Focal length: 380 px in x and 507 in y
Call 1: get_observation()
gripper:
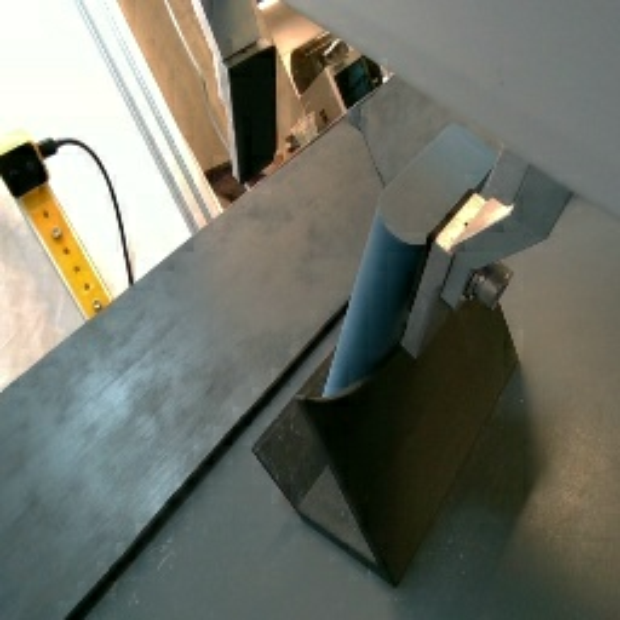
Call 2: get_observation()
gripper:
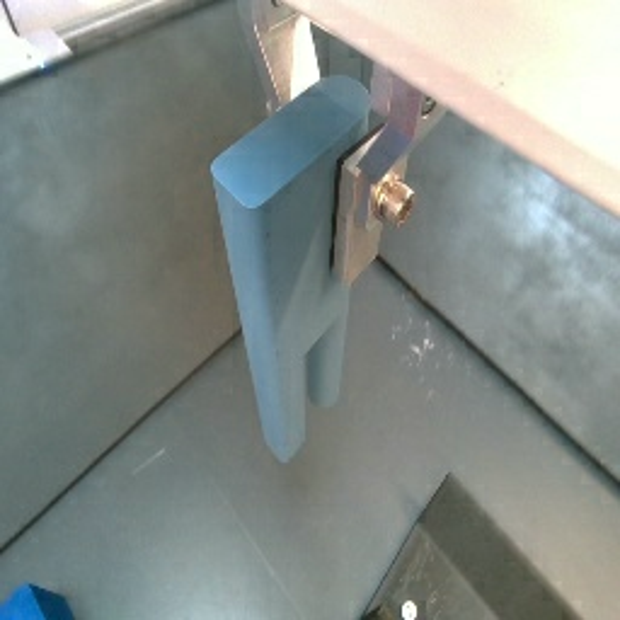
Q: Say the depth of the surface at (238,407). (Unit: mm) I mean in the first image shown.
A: 367 millimeters
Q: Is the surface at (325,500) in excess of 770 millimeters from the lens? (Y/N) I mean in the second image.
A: N
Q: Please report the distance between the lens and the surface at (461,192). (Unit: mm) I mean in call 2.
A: 391 millimeters
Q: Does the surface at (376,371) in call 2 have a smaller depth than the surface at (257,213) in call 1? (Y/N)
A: Y
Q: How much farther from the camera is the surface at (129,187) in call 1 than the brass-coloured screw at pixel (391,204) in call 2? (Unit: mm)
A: 421 millimeters
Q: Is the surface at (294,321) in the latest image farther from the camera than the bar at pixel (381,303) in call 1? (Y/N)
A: Y
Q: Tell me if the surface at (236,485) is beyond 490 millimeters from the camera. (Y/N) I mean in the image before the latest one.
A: N
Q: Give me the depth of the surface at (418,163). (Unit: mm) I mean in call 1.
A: 123 millimeters
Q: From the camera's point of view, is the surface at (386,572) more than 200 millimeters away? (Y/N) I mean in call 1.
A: N
